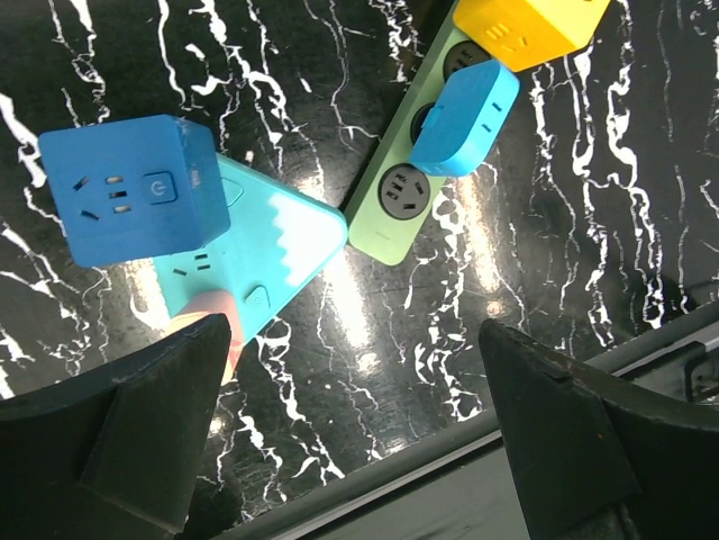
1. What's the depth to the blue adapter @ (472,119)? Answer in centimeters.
23.1 cm
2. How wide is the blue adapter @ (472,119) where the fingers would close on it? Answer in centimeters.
6.9 cm
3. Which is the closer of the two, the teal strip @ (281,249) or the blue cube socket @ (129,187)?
the blue cube socket
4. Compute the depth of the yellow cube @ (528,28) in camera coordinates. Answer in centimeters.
24.2 cm
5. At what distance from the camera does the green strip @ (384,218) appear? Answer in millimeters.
289 mm
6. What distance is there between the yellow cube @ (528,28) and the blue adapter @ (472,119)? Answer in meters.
0.065 m
